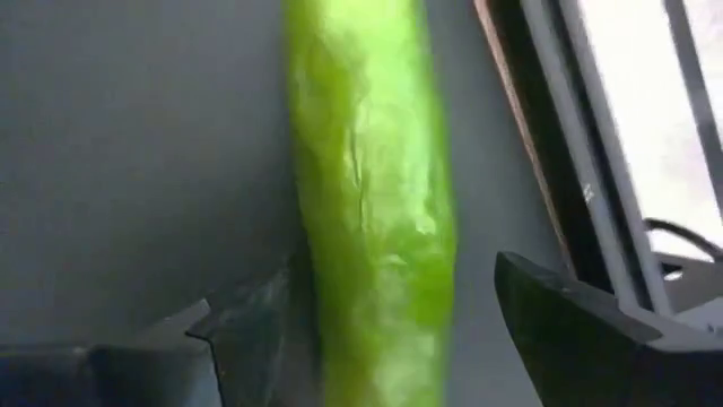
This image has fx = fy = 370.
distance from fingertips to the green cucumber at (373, 204) (inches): 1.1
